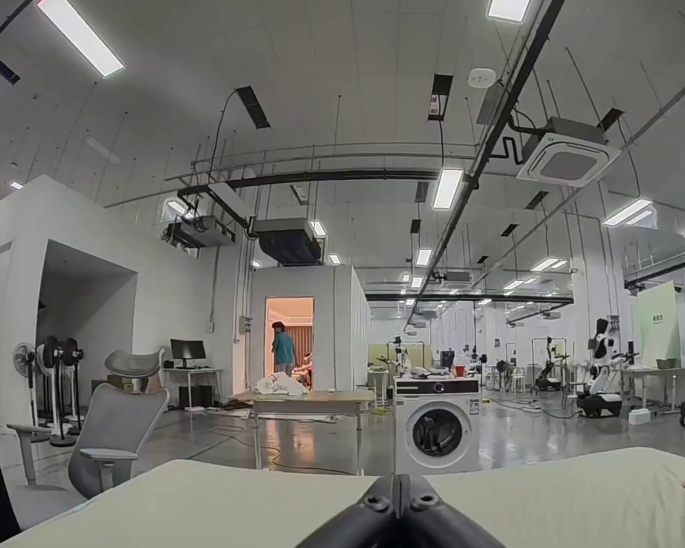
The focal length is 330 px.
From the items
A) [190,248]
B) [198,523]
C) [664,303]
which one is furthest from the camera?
[190,248]

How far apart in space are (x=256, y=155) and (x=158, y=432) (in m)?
5.68

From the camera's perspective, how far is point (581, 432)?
117.57 inches

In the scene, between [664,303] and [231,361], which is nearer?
[664,303]

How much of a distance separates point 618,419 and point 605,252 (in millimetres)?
4351

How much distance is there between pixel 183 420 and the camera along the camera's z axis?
454.7 cm

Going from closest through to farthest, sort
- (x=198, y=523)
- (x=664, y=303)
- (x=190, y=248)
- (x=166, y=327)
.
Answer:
(x=198, y=523)
(x=664, y=303)
(x=166, y=327)
(x=190, y=248)

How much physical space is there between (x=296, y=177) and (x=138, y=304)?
3312 mm

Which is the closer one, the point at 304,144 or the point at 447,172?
the point at 447,172

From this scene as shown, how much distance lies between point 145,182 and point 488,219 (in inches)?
365.65

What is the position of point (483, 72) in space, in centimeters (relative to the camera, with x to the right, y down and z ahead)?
(108.5, -177.8, 235.2)

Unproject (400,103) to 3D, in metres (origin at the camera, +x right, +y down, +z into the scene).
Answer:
(0.903, -3.082, 5.454)

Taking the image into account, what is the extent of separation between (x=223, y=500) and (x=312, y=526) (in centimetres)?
29.4

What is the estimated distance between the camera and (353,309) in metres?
7.49

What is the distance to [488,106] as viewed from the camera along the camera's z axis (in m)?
5.04

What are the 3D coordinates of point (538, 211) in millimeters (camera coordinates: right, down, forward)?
(5441, -1984, 8268)

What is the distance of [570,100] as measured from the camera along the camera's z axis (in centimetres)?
439.1

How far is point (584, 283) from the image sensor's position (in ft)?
19.94

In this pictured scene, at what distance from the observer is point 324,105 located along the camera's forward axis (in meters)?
5.63

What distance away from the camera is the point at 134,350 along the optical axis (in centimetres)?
474.6

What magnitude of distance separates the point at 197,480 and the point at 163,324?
544.3cm

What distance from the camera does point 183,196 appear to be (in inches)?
225.62

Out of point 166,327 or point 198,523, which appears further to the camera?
point 166,327
